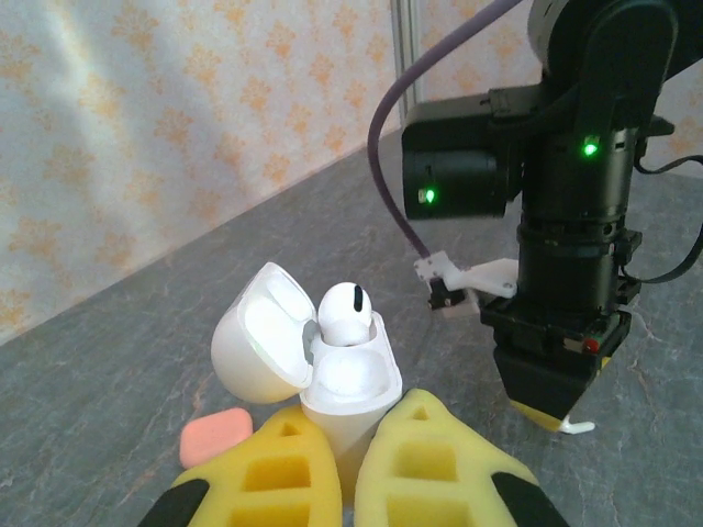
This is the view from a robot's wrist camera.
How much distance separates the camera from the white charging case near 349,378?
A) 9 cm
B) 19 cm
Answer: A)
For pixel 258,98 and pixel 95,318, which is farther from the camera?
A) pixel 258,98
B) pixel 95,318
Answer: A)
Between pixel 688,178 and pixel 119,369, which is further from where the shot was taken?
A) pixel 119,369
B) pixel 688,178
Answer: B)
